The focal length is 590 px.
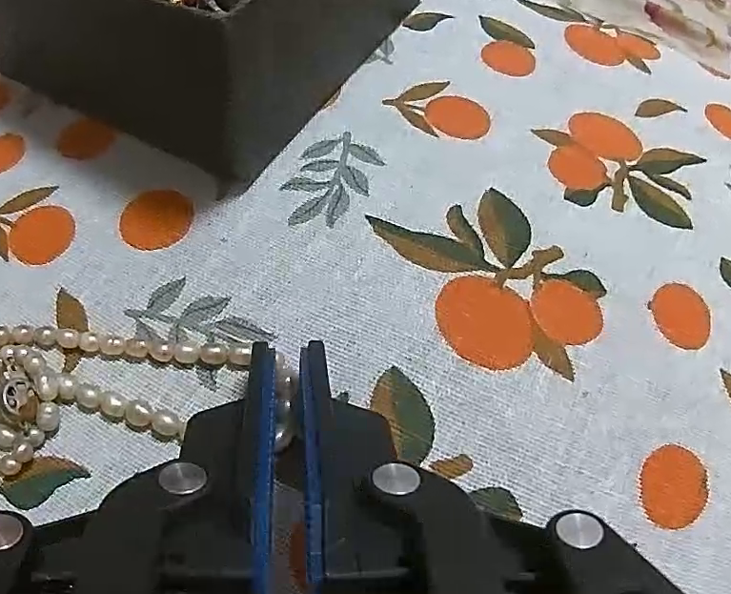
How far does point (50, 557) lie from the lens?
0.067m

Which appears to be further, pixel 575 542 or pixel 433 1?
pixel 433 1

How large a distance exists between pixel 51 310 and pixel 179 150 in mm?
59

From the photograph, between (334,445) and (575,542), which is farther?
(334,445)

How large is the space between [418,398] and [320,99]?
0.100 meters

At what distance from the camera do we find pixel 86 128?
17.1 cm

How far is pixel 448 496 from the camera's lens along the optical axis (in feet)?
0.262

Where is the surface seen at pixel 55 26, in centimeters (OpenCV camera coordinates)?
(-9.0, -7.8, 14.1)

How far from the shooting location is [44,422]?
0.120 meters

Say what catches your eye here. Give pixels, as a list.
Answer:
- pearl necklace [25,397]

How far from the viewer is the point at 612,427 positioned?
13.1 cm

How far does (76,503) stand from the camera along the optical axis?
11.2 cm

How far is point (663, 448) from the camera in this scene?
0.128 m

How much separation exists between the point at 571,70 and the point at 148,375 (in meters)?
0.181

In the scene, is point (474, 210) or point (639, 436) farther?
point (474, 210)

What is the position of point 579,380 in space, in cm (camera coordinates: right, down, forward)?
(5.3, 2.1, 13.7)

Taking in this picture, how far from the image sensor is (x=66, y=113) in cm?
17.5

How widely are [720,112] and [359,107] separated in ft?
0.486
